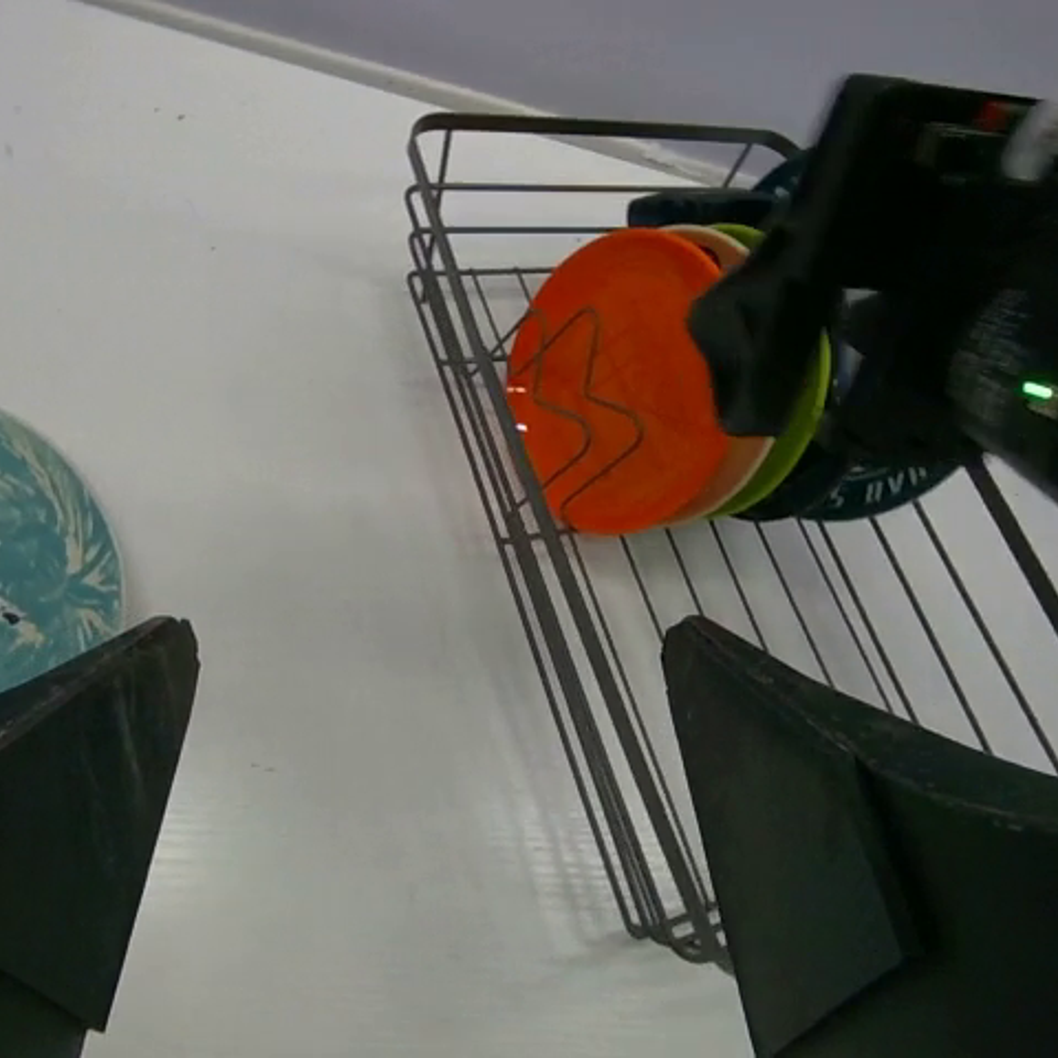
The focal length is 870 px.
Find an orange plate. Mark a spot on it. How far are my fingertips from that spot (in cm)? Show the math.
Where the fingertips would meet: pixel (426, 635), depth ≈ 14.9 cm
Orange plate: pixel (609, 373), depth ≈ 42.3 cm
Ahead = object depth − fingertip depth = 42.3 − 14.9 = 27.4 cm
Right of the fingertips ≈ 7.9 cm
Down from the fingertips ≈ -9.9 cm
Straight-line distance = √(ahead² + right² + down²) = √(27.4² + 7.9² + (-9.9)²) = 30.2 cm
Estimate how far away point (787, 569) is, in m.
0.507
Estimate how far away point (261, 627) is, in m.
0.395
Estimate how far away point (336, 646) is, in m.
0.403
